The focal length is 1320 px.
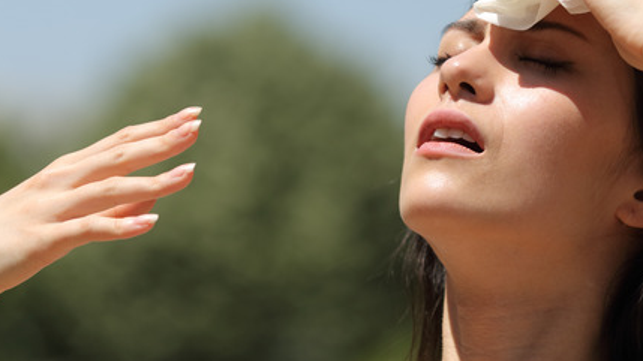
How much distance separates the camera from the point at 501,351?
2487mm

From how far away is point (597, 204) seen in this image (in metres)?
2.40

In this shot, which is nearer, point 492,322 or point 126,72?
point 492,322

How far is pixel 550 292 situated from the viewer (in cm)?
245

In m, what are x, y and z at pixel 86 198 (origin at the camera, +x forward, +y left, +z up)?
(2.27, 0.40, -0.03)

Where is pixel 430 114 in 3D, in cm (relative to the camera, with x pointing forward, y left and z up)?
(242, -20, 12)

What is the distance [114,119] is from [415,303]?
19.6m

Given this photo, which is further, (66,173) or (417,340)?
(417,340)

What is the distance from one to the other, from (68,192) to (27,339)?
20.8 m

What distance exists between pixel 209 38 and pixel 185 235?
3.58 meters

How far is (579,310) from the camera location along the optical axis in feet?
8.09

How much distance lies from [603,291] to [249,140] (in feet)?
61.8

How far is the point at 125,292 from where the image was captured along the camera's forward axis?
2073 cm

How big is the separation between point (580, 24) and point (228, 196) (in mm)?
18649

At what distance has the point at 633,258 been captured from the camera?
2523 millimetres

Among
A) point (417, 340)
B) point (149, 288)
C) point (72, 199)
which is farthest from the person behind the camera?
point (149, 288)

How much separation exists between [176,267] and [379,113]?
4329 millimetres

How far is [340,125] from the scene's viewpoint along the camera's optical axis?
855 inches

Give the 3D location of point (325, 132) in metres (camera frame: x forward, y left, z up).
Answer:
(21.59, -0.07, 0.78)

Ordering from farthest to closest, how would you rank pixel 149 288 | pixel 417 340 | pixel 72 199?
pixel 149 288
pixel 417 340
pixel 72 199

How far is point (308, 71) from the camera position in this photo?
859 inches

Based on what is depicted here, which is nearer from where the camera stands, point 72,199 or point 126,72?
point 72,199

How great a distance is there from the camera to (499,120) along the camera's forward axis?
232 centimetres
